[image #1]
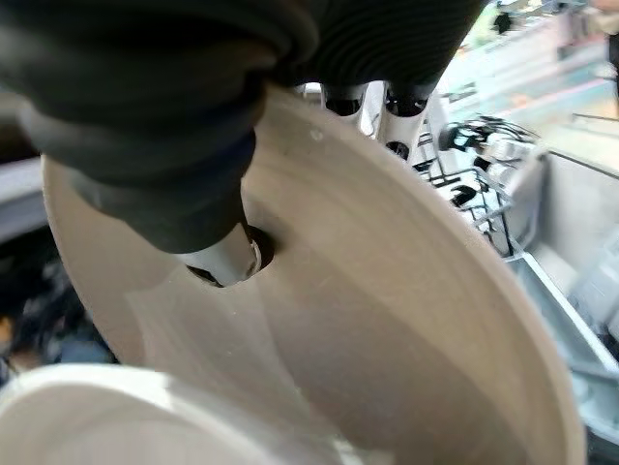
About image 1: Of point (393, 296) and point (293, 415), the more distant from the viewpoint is point (293, 415).
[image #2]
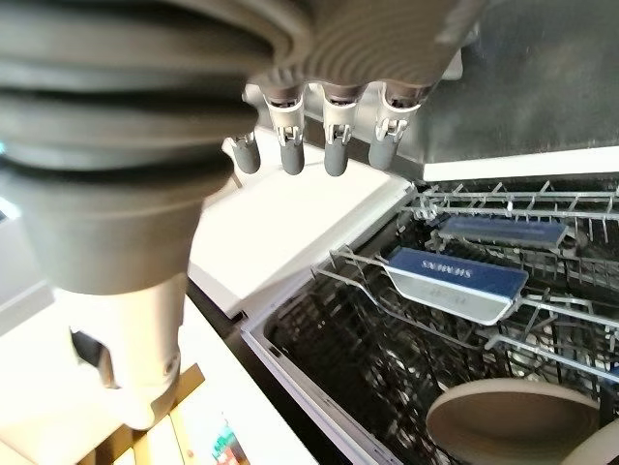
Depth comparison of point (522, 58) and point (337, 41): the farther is point (522, 58).
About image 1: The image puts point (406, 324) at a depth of 0.100 metres.
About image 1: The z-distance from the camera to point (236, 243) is 0.084 metres.
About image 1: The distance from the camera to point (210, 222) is 0.070 metres.
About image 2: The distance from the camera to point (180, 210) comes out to 0.062 metres.
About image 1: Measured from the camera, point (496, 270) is 0.064 metres away.
